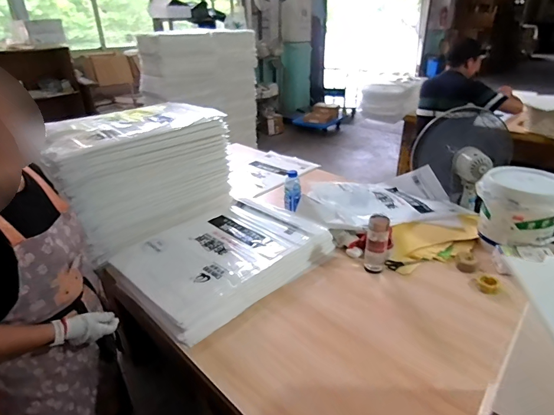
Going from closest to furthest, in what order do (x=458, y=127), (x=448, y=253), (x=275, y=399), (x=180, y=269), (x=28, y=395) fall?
(x=275, y=399) < (x=28, y=395) < (x=180, y=269) < (x=448, y=253) < (x=458, y=127)

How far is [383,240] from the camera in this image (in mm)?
1149

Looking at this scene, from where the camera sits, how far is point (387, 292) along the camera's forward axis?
1102mm

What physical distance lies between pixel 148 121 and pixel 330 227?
0.73 meters

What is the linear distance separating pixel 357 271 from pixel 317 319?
0.26 metres

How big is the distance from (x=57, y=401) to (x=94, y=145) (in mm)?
697

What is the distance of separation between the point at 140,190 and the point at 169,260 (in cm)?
32.1

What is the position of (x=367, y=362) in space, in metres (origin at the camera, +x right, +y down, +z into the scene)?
(0.222, 0.378, 0.890)

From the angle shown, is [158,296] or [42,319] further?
[158,296]

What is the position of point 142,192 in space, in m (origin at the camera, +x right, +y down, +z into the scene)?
(-0.495, -0.055, 1.340)

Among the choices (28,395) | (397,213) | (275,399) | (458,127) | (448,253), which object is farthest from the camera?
(458,127)

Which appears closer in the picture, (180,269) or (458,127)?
(180,269)

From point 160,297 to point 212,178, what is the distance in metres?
0.63

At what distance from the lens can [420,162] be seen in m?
1.91

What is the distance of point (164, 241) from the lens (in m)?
1.26

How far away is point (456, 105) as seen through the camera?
220.7cm

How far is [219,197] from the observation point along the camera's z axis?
62.02 inches

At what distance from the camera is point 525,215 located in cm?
114.3

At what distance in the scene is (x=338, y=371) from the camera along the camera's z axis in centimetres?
85.8

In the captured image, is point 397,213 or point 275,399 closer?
point 275,399

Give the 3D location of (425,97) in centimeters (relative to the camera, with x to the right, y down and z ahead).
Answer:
(93.5, -69.5, 230.1)

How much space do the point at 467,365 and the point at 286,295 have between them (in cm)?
50.0

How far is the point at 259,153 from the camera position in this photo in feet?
7.09
